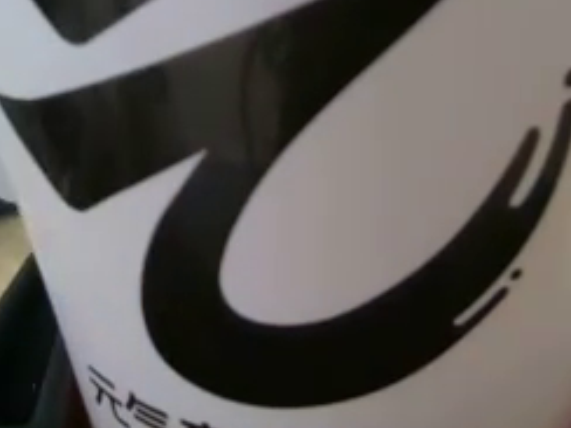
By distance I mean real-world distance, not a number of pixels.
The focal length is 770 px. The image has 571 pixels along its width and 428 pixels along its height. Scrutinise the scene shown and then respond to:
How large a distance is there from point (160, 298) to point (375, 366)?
0.061ft

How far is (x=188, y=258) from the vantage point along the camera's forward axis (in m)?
0.060

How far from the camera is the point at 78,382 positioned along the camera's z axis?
8.0 cm

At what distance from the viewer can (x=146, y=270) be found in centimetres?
6.2

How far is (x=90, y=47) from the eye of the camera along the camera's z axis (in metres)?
0.053

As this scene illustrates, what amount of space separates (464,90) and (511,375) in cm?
2.9

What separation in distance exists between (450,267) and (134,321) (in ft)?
0.087

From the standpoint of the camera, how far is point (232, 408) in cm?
6.7

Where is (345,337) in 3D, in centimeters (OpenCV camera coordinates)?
(0.5, 1.0, 6.2)

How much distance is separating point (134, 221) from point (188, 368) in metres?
0.015

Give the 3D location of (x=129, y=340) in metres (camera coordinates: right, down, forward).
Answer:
(-0.014, 0.011, 0.067)

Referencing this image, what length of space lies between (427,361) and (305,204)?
1.8cm

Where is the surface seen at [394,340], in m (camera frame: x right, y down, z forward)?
(0.009, 0.010, 0.062)

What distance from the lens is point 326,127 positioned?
5.3 cm

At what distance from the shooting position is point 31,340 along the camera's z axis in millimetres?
90

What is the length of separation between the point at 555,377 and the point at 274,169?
36 millimetres

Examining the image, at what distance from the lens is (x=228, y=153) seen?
0.054 m

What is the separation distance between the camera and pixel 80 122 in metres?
0.057
